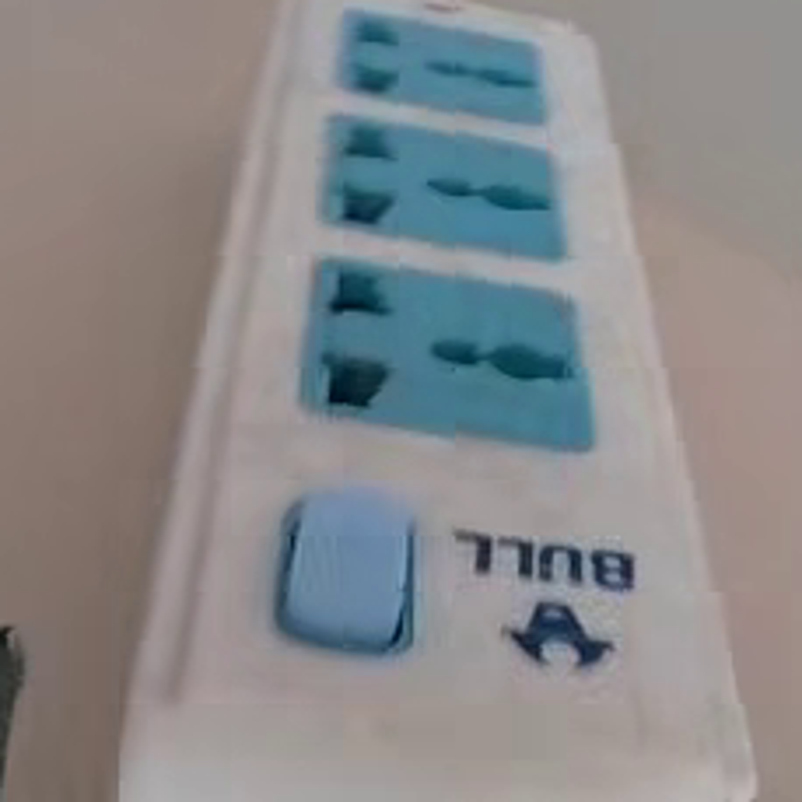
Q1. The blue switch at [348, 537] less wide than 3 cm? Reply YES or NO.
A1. YES

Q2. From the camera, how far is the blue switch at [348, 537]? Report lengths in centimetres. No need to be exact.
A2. 13

